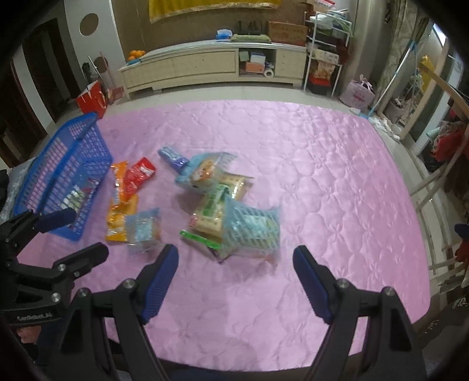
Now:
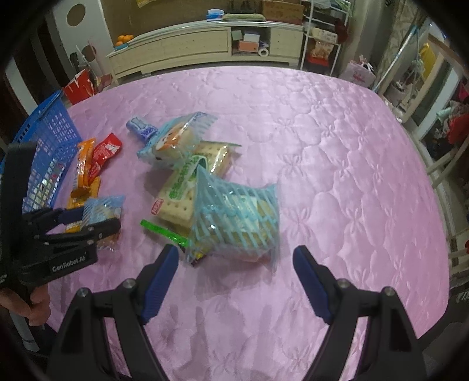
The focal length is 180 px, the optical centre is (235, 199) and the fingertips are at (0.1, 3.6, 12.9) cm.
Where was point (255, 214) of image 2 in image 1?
[264, 228]
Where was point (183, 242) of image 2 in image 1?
[215, 246]
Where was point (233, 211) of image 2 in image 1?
[251, 225]
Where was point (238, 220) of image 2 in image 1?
[254, 231]
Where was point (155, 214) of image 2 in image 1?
[192, 227]
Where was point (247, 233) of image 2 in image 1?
[260, 239]
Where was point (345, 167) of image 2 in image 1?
[331, 192]
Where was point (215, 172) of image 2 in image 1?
[236, 197]
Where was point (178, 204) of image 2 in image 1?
[210, 220]
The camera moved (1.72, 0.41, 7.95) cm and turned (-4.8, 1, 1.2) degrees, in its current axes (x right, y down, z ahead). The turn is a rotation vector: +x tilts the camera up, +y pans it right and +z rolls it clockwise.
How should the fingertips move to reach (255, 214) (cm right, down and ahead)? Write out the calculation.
Match in image 1: (264, 228)
Lens distortion: small
Without the rotation = (264, 228) rotated by (4.8, -1, -1.2) degrees = (261, 212)
Parallax in x = 261 - 255 = 6 px, too small to triangulate
Depth ≈ 13.8 cm
Right of the camera = (x - centre x) * depth / focal length = (255 - 235) * 13.8 / 180 = 1.5 cm
Down from the camera = (y - centre y) * depth / focal length = (214 - 199) * 13.8 / 180 = 1.1 cm
Offset = (right, down, depth) - fingertips = (1.5, 1.1, 13.8) - (0.1, 3.6, 12.9) = (1.4, -2.5, 0.9) cm
Between the fingers? no
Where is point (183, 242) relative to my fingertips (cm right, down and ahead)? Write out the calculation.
Match in image 1: (215, 246)
Lens distortion: too large to triangulate
Depth ≈ 15.5 cm
Right of the camera ≈ -4.7 cm
Down from the camera ≈ 4.0 cm
Offset = (right, down, depth) - fingertips = (-4.7, 4.0, 15.5) - (0.1, 3.6, 12.9) = (-4.8, 0.4, 2.6) cm
Between the fingers? no
